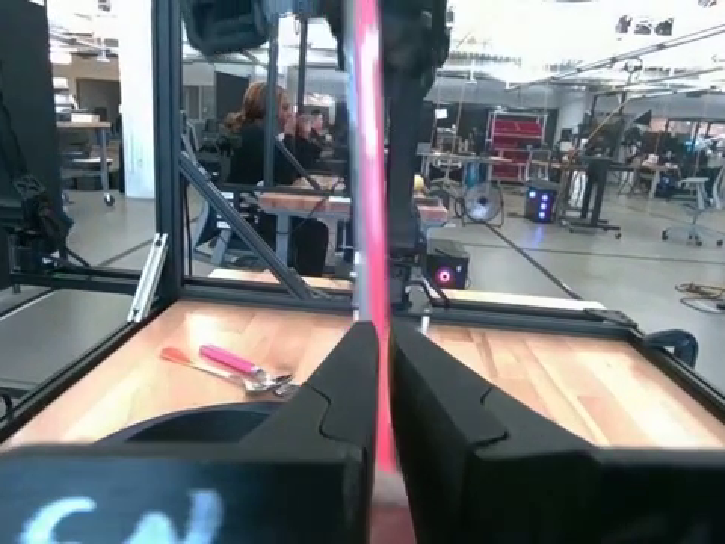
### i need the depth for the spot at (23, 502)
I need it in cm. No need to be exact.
approx. 3 cm

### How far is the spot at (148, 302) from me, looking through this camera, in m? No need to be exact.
approx. 0.68 m

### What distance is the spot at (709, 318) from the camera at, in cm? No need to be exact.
approx. 325 cm

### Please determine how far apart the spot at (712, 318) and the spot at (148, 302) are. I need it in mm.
approx. 3631 mm

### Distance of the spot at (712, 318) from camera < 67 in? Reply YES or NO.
NO

